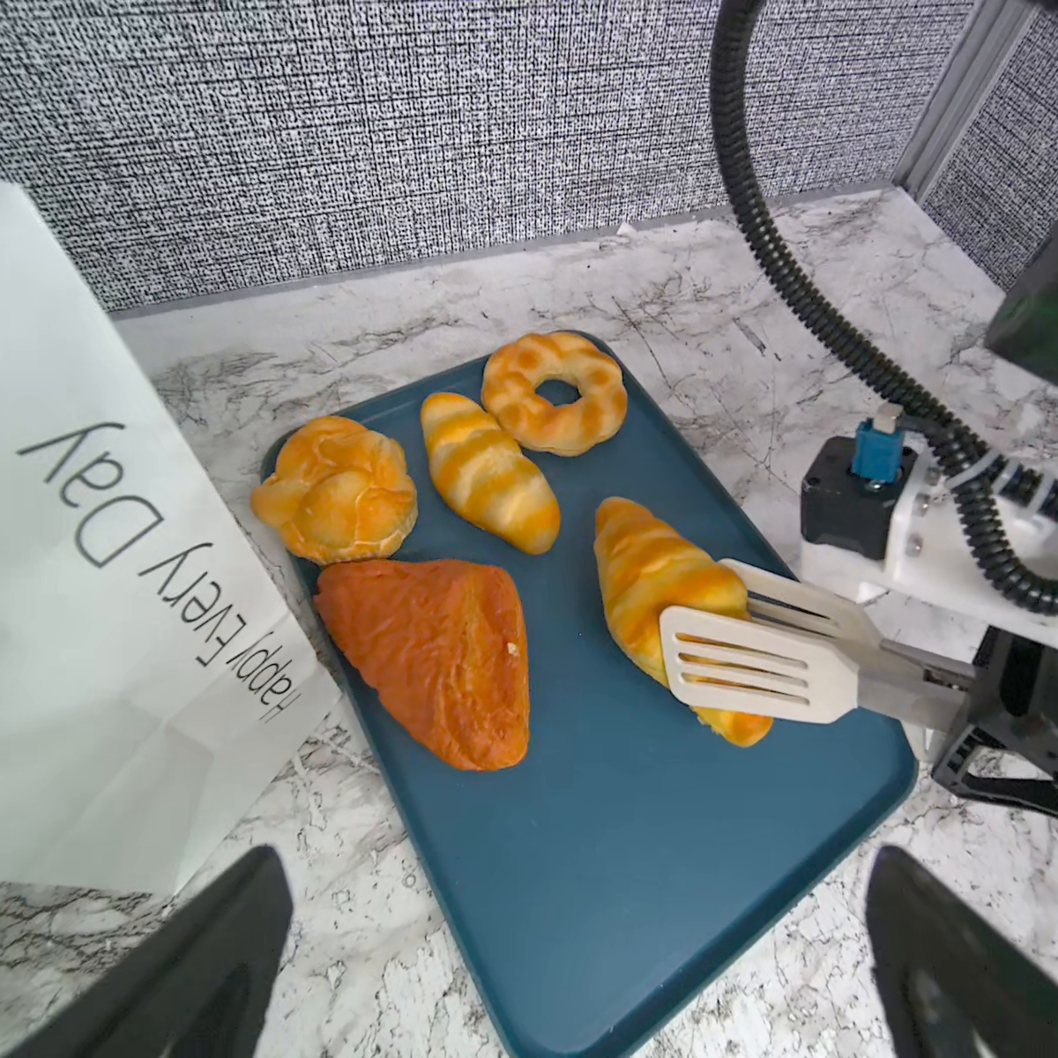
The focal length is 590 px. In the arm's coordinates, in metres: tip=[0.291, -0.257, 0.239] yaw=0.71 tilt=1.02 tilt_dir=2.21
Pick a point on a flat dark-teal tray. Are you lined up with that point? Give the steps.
Flat dark-teal tray: pixel (707, 825)
Spot straight below the gripper: (509, 912)
Gap right in the image ≈ 0.104 m
Gap up in the image ≈ 0.038 m
Image right, in the arm's axes = (cos(yaw), sin(yaw)) = (cos(0.71), sin(0.71)) = (0.758, 0.652)
Image up, in the arm's axes = (-sin(yaw), cos(yaw)) = (-0.652, 0.758)
Move = gap right * image right + gap up * image up = 0.104 * (0.758, 0.652) + 0.038 * (-0.652, 0.758) = (0.054, 0.097) m
Target = tip + move = (0.291, -0.257) + (0.054, 0.097) = (0.345, -0.160) m
Distance to move = sqrt(0.054^2 + 0.097^2) = 0.111 m
Lined up (within 0.02 m)? 0.111 >= 0.02, so no
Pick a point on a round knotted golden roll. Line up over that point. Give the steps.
Round knotted golden roll: pixel (337, 490)
Spot straight below the gripper: (509, 912)
Gap right in the image ≈ -0.108 m
Gap up in the image ≈ 0.190 m
Image right, in the arm's axes = (cos(yaw), sin(yaw)) = (cos(0.71), sin(0.71)) = (0.758, 0.652)
Image up, in the arm's axes = (-sin(yaw), cos(yaw)) = (-0.652, 0.758)
Move = gap right * image right + gap up * image up = -0.108 * (0.758, 0.652) + 0.190 * (-0.652, 0.758) = (-0.206, 0.074) m
Target = tip + move = (0.291, -0.257) + (-0.206, 0.074) = (0.085, -0.183) m
Distance to move = sqrt((-0.206)^2 + 0.074^2) = 0.219 m
Lined up before moving (within 0.02 m)? 0.219 >= 0.02, so no
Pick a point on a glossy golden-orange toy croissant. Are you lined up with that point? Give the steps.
Glossy golden-orange toy croissant: pixel (652, 578)
Spot straight below the gripper: (509, 912)
Gap right in the image ≈ 0.063 m
Gap up in the image ≈ 0.135 m
Image right, in the arm's axes = (cos(yaw), sin(yaw)) = (cos(0.71), sin(0.71)) = (0.758, 0.652)
Image up, in the arm's axes = (-sin(yaw), cos(yaw)) = (-0.652, 0.758)
Move = gap right * image right + gap up * image up = 0.063 * (0.758, 0.652) + 0.135 * (-0.652, 0.758) = (-0.040, 0.143) m
Target = tip + move = (0.291, -0.257) + (-0.040, 0.143) = (0.251, -0.114) m
Distance to move = sqrt((-0.040)^2 + 0.143^2) = 0.148 m
Lined up (within 0.02 m)? 0.148 >= 0.02, so no
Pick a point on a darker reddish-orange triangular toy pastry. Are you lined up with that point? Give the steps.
Darker reddish-orange triangular toy pastry: pixel (432, 659)
Spot straight below the gripper: (509, 912)
Gap right in the image ≈ -0.045 m
Gap up in the image ≈ 0.102 m
Image right, in the arm's axes = (cos(yaw), sin(yaw)) = (cos(0.71), sin(0.71)) = (0.758, 0.652)
Image up, in the arm's axes = (-sin(yaw), cos(yaw)) = (-0.652, 0.758)
Move = gap right * image right + gap up * image up = -0.045 * (0.758, 0.652) + 0.102 * (-0.652, 0.758) = (-0.101, 0.048) m
Target = tip + move = (0.291, -0.257) + (-0.101, 0.048) = (0.190, -0.209) m
Distance to move = sqrt((-0.101)^2 + 0.048^2) = 0.112 m
Lined up (within 0.02 m)? 0.112 >= 0.02, so no
